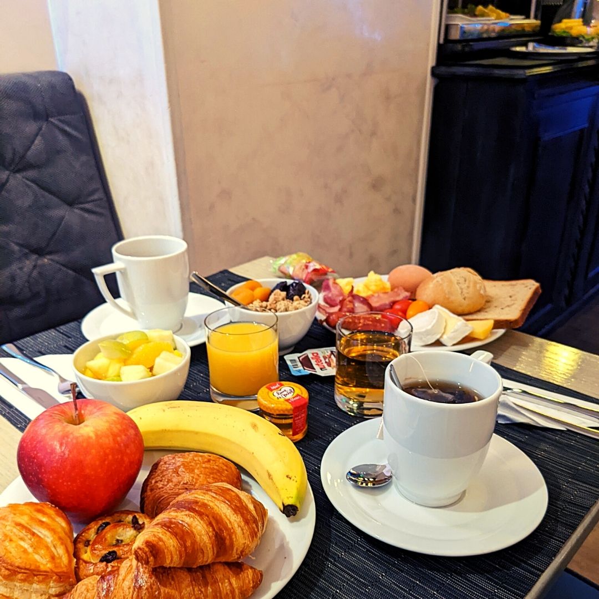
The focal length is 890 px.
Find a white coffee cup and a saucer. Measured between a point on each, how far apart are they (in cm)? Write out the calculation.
White coffee cup: pixel (439, 427), depth: about 59.3 cm
Saucer: pixel (437, 528), depth: about 60.2 cm
Difference in the image plane: about 6.9 cm
Depth difference = 60.2 - 59.3 = 0.9 cm
Straight-line distance = sqrt(difference in the image plane^2 + depth difference^2) = sqrt(6.9^2 + 0.9^2) = 7.0 cm
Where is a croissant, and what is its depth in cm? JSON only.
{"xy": [202, 528], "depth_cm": 53.7}
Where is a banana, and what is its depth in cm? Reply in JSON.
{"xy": [229, 443], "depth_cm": 66.0}
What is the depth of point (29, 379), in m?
0.799
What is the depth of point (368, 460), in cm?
66.6
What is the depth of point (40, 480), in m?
0.595
